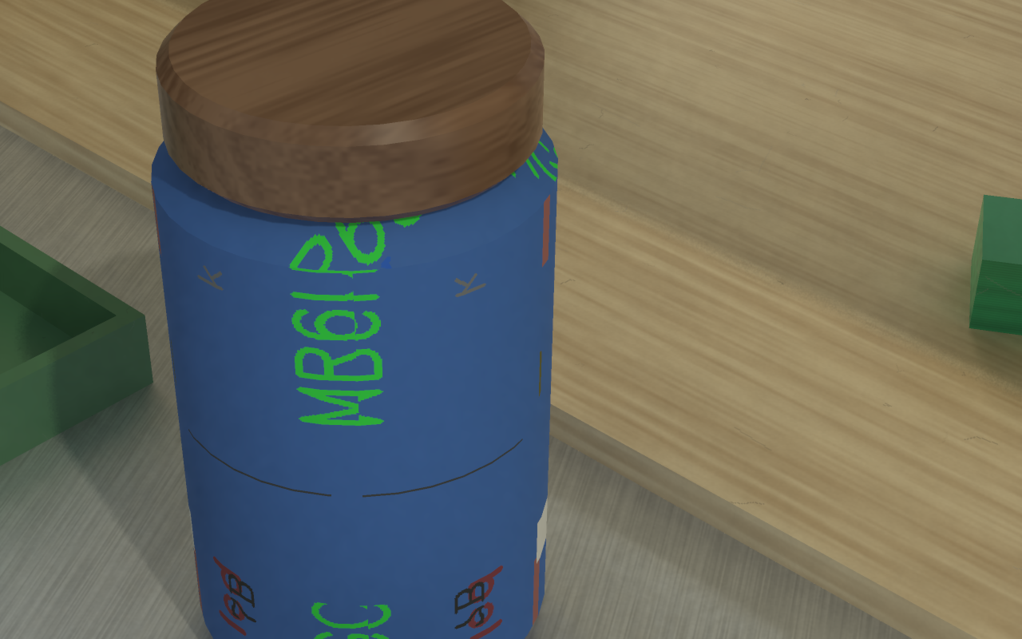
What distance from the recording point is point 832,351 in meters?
0.375

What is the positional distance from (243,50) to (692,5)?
28.0cm

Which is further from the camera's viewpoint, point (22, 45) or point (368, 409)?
point (22, 45)

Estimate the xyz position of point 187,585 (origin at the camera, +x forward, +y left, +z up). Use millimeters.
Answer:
(325, 59, -48)

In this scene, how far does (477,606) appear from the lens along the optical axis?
0.951ft

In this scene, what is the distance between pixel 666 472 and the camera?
0.343 m

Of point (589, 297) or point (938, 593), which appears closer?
point (938, 593)

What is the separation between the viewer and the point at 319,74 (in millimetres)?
250

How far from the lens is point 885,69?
1.587ft

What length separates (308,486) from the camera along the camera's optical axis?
26.8 cm

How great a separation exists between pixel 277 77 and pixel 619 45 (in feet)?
0.839

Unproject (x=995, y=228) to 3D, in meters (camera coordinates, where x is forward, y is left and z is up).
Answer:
(0.383, -0.103, 0.019)

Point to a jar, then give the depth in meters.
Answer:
(360, 313), 0.250 meters

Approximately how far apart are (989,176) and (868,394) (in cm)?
9.9

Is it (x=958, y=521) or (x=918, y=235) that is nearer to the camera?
(x=958, y=521)

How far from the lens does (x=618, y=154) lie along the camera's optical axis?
44.3 cm

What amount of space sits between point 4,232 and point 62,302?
0.025 meters

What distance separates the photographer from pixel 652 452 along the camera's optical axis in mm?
346
